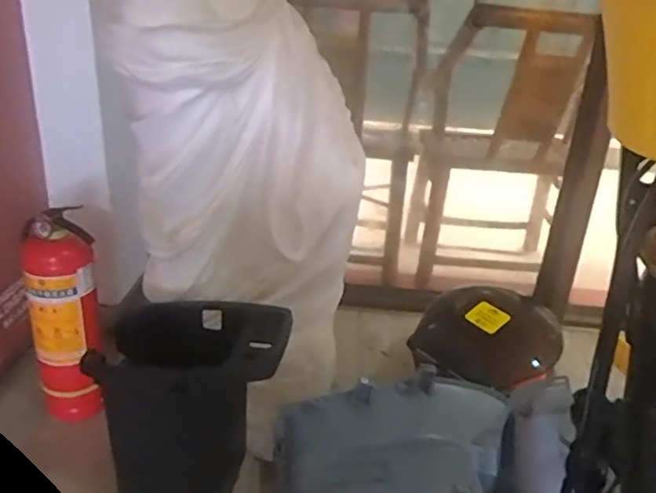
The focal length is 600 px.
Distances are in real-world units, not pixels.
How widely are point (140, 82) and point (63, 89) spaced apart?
45.7 centimetres

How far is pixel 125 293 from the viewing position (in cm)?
152.8

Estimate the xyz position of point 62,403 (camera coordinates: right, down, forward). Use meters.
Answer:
(-0.519, 0.308, 1.172)

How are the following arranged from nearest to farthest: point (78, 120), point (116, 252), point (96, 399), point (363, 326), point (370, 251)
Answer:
point (96, 399)
point (78, 120)
point (116, 252)
point (363, 326)
point (370, 251)

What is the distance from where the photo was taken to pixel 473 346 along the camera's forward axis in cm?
135.3

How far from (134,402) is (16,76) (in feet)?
2.294

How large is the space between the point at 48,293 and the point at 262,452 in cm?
49.3

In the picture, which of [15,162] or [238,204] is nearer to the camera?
[238,204]

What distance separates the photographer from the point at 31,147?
4.353ft

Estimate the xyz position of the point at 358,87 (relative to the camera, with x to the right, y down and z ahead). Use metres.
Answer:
(0.090, -0.459, 1.733)

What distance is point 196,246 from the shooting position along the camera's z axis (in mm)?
1112

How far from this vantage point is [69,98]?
131.0 centimetres

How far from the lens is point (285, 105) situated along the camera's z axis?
3.586 ft

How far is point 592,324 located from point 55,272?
1356 mm

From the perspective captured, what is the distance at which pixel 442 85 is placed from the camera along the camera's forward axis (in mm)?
1940

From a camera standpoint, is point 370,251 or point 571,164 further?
point 370,251

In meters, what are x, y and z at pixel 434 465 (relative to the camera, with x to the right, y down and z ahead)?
(0.177, 0.363, 0.995)

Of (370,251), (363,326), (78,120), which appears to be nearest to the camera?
(78,120)

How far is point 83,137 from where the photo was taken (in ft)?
4.482

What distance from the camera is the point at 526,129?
1.792m

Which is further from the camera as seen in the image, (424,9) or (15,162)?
(424,9)

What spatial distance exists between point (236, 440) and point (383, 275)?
0.819 m

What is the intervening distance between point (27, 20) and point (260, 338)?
0.785m
